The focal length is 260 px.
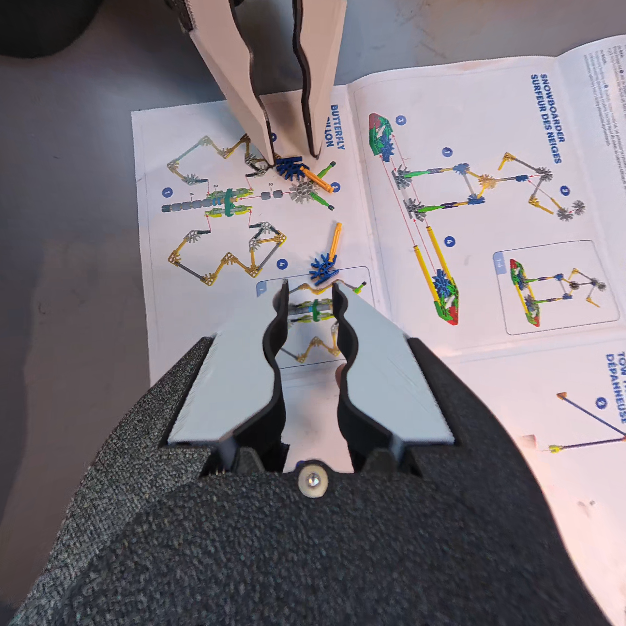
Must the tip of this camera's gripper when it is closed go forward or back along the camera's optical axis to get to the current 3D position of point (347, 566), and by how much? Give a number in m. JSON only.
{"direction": "back", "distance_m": 0.111}

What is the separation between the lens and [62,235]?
0.166 m

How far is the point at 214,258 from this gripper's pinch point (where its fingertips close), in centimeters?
6.6

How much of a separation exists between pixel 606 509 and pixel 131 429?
0.238 metres

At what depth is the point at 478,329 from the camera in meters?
0.159

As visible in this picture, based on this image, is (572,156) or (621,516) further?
(572,156)

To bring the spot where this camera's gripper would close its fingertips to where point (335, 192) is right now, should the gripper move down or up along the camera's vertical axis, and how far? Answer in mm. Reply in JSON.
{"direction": "up", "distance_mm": 63}

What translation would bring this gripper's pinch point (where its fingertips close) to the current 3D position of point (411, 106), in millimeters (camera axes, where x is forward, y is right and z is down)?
(22, 65, -123)

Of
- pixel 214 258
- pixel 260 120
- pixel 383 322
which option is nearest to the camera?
pixel 383 322

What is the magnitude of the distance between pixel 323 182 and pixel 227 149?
0.067 m

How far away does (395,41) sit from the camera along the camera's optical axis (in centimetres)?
17.9

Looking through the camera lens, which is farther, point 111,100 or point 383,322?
point 111,100

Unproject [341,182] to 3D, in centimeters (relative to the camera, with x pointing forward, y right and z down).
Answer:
(16.9, 1.8, -8.4)

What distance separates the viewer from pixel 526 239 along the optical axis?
0.538 feet

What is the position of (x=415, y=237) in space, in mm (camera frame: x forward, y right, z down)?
(165, 65, -48)

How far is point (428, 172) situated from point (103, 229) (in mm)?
210

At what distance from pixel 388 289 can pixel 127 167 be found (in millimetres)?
186

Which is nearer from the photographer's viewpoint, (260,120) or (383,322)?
(383,322)

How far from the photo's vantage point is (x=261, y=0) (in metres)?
0.184

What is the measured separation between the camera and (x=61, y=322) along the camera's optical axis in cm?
16.0

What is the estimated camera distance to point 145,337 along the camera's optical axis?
0.159 meters

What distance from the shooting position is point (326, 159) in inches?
6.72

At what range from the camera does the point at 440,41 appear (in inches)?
7.06

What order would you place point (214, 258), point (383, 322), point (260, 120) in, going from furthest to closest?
point (214, 258)
point (260, 120)
point (383, 322)

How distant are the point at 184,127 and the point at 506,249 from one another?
0.222 meters

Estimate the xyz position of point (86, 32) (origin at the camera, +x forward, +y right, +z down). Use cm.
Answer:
(18.1, -15.7, -19.4)
